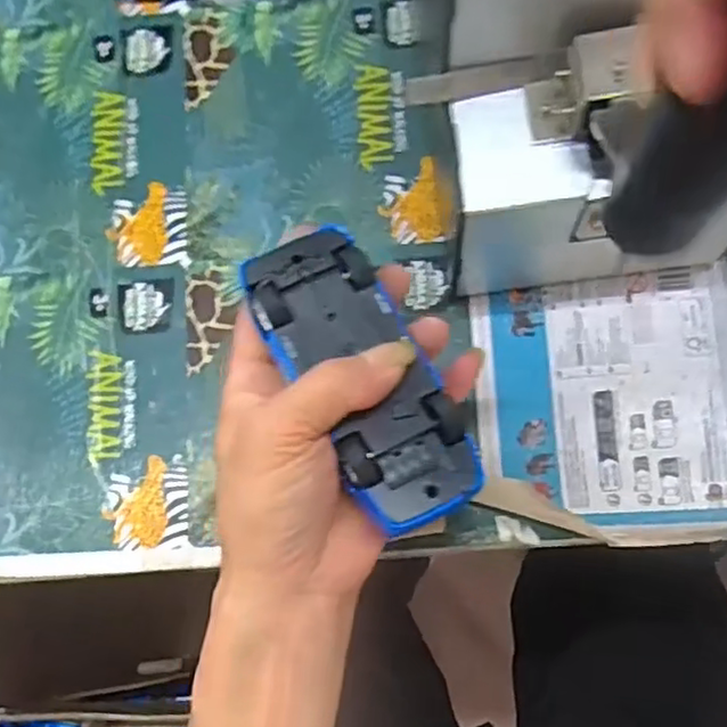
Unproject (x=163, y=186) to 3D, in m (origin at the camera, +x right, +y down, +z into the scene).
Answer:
(-0.104, -0.089, 0.399)

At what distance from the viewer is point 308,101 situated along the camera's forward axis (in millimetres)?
408

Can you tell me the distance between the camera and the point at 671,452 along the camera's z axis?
335 millimetres

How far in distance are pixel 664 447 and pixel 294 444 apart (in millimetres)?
180

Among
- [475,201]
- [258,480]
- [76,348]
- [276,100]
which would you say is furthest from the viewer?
[276,100]

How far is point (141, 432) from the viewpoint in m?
0.357

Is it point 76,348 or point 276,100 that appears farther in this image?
point 276,100

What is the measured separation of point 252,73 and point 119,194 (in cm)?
9.5

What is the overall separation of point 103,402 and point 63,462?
0.035 meters

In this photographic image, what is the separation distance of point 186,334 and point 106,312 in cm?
4.4

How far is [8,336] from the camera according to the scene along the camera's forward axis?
378 mm

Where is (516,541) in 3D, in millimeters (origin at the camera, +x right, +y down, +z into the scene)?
(70, 82, 327)

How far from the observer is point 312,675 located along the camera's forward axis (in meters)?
0.280

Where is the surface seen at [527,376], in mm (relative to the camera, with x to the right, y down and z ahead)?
(77, 8, 353)

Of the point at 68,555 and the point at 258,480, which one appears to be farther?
the point at 68,555

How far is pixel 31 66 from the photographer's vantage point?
1.405ft

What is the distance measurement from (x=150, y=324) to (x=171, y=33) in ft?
0.540

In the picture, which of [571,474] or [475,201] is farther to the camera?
[571,474]

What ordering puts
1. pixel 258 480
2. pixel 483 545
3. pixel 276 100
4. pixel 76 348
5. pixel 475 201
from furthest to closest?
pixel 276 100 → pixel 76 348 → pixel 483 545 → pixel 475 201 → pixel 258 480

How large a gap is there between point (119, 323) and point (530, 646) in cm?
41.0

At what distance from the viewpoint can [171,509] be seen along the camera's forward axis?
13.45 inches

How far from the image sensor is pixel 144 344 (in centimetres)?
37.2

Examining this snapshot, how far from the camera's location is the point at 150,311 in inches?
14.82
